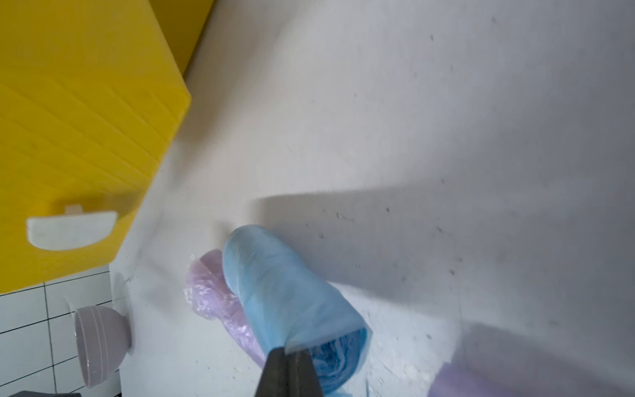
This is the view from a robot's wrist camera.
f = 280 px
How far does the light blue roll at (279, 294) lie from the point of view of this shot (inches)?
4.5 inches.

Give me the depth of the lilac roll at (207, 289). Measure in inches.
7.4 inches.

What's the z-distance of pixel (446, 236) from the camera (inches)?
4.6 inches.

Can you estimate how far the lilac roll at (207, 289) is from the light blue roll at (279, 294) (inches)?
3.8 inches.

